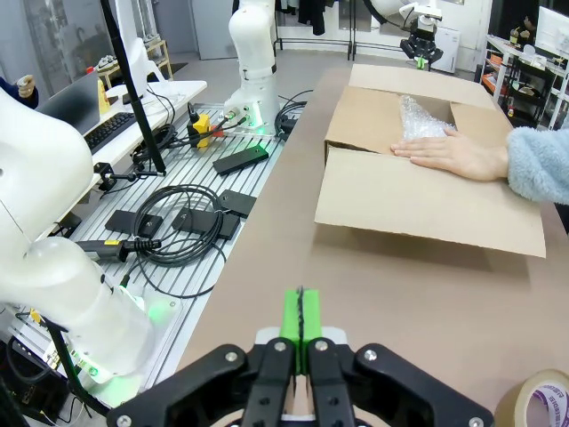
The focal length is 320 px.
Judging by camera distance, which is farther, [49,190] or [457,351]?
[457,351]

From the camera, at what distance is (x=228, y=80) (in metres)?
3.415

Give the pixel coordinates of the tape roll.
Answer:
(539,400)

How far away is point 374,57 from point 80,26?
3.703 m

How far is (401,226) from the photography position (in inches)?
14.67

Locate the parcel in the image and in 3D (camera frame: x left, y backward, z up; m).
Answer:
(420, 116), at (-0.257, -0.541, 0.194)

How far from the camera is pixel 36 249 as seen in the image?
310 millimetres

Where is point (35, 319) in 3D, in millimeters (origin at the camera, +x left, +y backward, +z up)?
(546, -515, -221)

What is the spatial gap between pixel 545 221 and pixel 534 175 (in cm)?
20.6

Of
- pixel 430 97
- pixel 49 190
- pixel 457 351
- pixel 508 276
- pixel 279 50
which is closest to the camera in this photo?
pixel 49 190

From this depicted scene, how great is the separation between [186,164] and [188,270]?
39.4 centimetres

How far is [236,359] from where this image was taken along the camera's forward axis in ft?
0.309

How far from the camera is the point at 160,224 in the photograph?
28.38 inches

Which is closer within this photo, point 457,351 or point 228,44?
point 457,351

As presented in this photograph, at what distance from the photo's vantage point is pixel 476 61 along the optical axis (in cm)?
346.8

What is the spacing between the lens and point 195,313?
0.557 metres

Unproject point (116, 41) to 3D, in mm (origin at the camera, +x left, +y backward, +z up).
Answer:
(328, -488, 346)

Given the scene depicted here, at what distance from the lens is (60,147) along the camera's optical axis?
0.273 meters

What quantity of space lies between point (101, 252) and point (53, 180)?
40.0 cm
